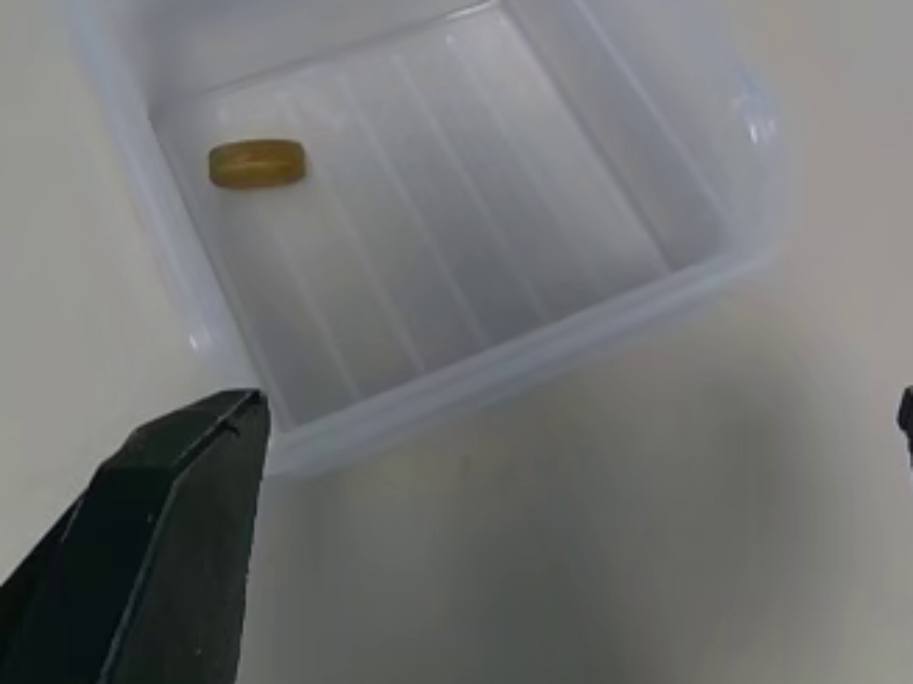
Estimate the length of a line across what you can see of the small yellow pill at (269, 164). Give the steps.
True size ≈ 1.9 cm
Edges: (210, 164), (305, 164)
Size in the image = 305 - 210 = 95 px
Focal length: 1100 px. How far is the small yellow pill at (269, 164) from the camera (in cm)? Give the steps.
Depth = focal length · true size / size in the image = 1100 · 1.9 / 95 = 22.0 cm
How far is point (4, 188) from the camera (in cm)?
22.5
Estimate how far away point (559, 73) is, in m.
0.24
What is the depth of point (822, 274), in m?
0.22
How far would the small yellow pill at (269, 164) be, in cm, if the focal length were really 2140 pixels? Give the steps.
Depth = focal length · true size / size in the image = 2140 · 1.9 / 95 = 42.8 cm
